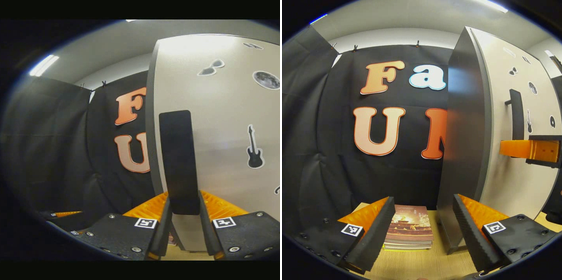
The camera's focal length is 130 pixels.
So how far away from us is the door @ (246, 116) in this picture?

4.0in

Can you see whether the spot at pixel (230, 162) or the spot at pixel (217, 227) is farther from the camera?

the spot at pixel (230, 162)

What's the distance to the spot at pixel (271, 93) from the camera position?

3.1in

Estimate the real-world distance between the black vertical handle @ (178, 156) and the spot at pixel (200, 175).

1.8in

